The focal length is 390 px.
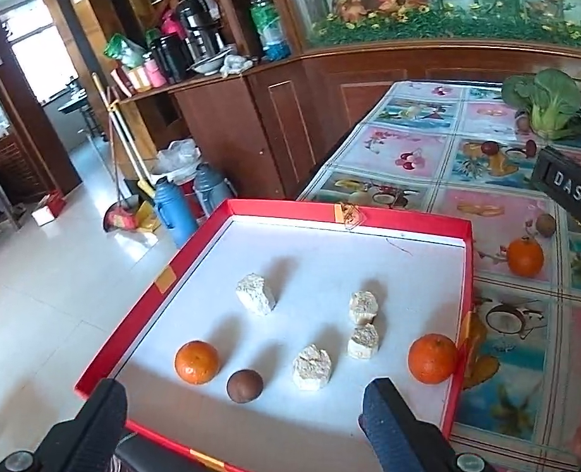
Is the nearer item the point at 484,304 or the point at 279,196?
the point at 484,304

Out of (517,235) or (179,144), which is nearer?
(517,235)

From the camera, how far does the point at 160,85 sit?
1670 millimetres

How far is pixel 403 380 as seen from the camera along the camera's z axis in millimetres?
240

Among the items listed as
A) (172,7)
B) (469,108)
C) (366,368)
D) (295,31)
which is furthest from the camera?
(172,7)

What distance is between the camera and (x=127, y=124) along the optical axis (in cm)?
200.5

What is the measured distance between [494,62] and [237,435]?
1369mm

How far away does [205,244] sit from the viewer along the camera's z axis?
394mm

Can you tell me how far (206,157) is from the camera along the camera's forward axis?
6.003 ft

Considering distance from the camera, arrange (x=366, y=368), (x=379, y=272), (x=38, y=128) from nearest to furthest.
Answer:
(x=366, y=368) < (x=379, y=272) < (x=38, y=128)

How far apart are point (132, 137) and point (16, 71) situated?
6.028ft

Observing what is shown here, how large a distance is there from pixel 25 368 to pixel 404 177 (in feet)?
5.85

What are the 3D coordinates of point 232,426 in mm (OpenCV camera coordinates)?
(-37, 125, 234)

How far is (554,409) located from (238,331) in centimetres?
24.7

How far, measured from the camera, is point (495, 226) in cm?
35.2

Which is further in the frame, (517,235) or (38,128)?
(38,128)

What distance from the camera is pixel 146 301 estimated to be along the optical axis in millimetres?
321

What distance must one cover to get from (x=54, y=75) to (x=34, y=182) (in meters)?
1.75

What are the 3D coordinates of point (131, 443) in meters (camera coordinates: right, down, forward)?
(-0.115, 0.151, 0.239)

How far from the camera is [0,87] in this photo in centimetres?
253.6

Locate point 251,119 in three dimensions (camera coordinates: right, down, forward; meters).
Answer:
(-0.153, -0.488, 1.566)

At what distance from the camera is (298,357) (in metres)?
0.25

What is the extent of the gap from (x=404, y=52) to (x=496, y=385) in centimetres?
130.9
